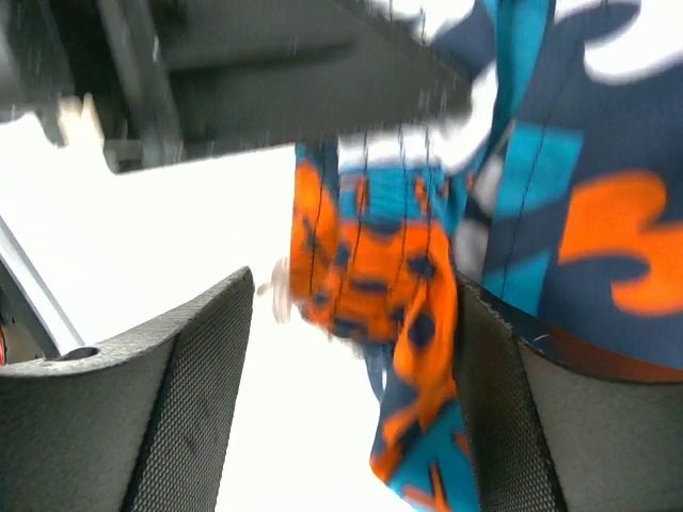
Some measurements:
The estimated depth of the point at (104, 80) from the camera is 11 centimeters.
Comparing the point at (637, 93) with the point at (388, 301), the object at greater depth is the point at (388, 301).
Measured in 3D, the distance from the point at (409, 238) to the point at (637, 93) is 7 centimeters.
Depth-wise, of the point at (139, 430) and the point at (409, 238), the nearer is the point at (139, 430).
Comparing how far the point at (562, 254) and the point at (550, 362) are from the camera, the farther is the point at (562, 254).
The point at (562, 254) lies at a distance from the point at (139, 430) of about 12 centimeters.
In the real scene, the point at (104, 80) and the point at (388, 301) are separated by 11 centimeters, point to point.
